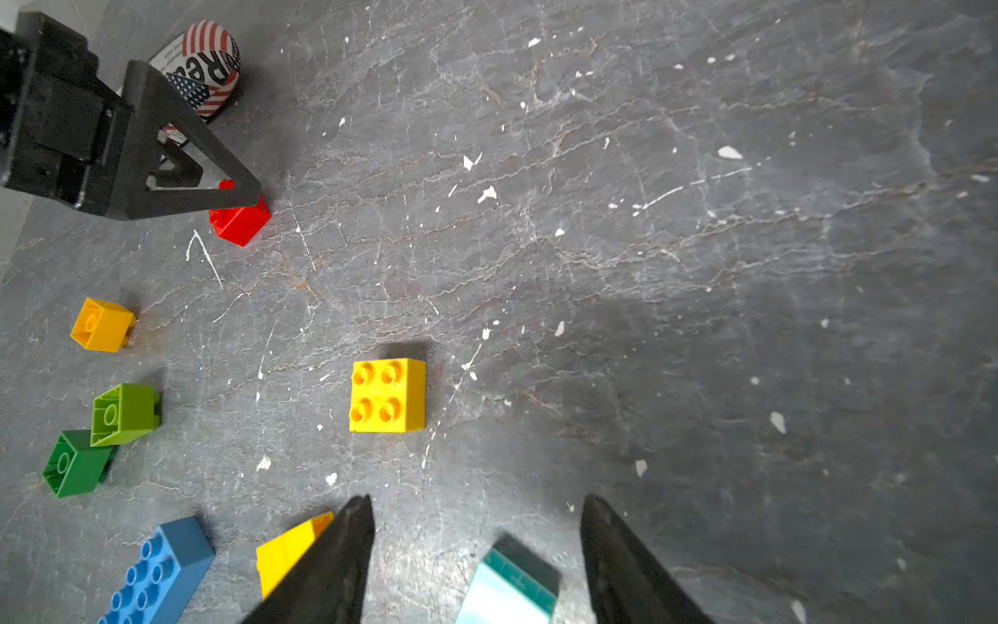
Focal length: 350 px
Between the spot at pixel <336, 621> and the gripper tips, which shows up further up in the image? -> the gripper tips
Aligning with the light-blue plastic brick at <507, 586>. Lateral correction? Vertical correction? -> 1.0 cm to the right, 6.3 cm down
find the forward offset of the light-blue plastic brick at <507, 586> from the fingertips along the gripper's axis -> 1.5 cm
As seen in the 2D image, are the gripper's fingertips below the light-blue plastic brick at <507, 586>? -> no
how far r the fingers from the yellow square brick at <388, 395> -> 8.5 cm
